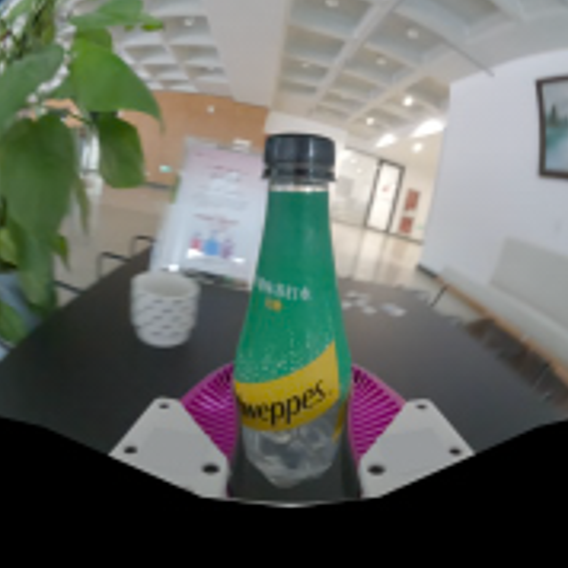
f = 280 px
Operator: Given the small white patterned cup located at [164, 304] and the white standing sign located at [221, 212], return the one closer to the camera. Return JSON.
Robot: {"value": "small white patterned cup"}
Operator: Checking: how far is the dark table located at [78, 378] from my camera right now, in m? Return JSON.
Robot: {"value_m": 0.23}
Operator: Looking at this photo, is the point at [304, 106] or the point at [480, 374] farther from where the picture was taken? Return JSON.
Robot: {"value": "point at [304, 106]"}
